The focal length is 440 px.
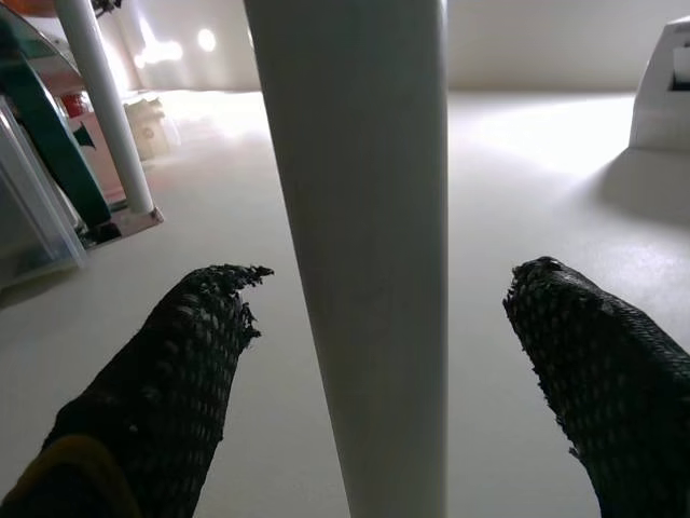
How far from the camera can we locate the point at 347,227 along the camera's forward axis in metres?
0.081

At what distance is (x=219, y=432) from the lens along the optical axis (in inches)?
3.09

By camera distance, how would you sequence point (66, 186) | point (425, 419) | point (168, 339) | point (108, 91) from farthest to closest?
point (66, 186)
point (108, 91)
point (425, 419)
point (168, 339)

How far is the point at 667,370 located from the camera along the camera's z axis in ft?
0.200

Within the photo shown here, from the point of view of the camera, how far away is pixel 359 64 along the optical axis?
6.7cm

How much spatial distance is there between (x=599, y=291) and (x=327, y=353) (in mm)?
56

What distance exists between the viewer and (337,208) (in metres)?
0.080

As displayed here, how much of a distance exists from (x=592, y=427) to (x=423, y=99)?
0.196 ft

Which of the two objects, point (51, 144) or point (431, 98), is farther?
point (51, 144)

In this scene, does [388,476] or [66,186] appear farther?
[66,186]

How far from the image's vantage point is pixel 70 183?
76.4cm

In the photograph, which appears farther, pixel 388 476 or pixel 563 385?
pixel 388 476

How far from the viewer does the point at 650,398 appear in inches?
2.38

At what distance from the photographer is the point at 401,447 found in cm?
10.5

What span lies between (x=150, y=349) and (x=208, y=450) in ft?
0.067

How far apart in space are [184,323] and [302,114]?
0.130ft

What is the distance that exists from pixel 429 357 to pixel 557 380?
0.027m

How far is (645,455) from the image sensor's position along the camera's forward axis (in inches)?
2.39

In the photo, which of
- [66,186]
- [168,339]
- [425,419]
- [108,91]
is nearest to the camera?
[168,339]

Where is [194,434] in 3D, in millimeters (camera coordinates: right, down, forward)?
(-23, 28, 69)

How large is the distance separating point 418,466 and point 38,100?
87.9 cm

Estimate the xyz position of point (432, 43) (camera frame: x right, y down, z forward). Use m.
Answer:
(0.014, -0.033, 0.069)

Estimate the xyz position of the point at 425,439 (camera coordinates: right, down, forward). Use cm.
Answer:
(2.0, 4.5, 10.6)
